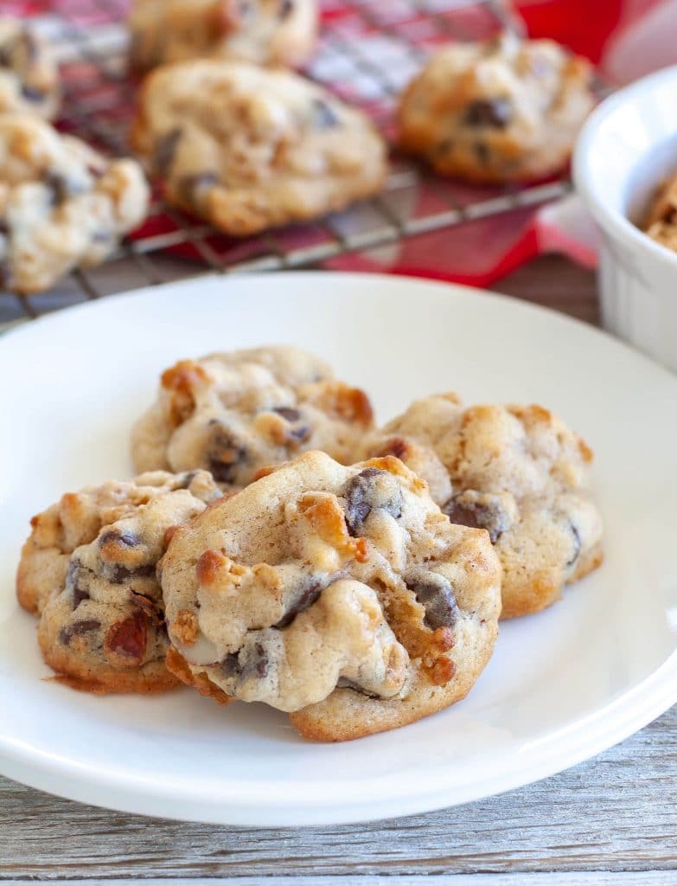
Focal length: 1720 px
Question: How much jaw opening does the melted chocolate chunk at 370,498 require? Give it in millimeters.
Answer: Measured across, the melted chocolate chunk at 370,498 comes to 10 millimetres.

Question: Distance from the melted chocolate chunk at 370,498 to the chocolate chip at 478,513? Give it in millimeters.
Answer: The actual distance between the chocolate chip at 478,513 and the melted chocolate chunk at 370,498 is close to 30 millimetres.

Question: Does a 30 millimetres opening suffice to grasp the cookie on plate at 331,598 across its width?
Answer: Nope

Question: Longest visible extent of the chocolate chip at 478,513? Give it in millimeters.
Answer: The physical length of the chocolate chip at 478,513 comes to roughly 12 millimetres.

